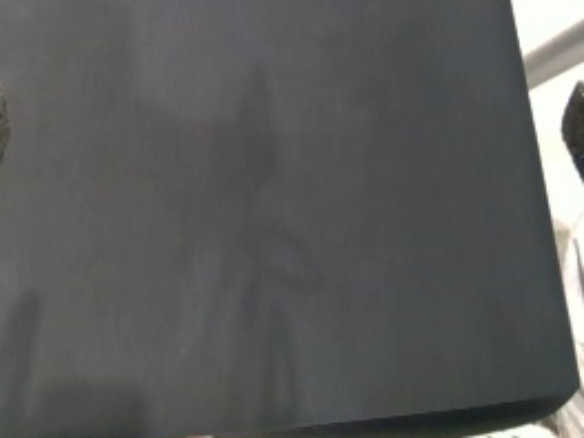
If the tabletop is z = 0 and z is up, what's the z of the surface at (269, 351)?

0.000 m

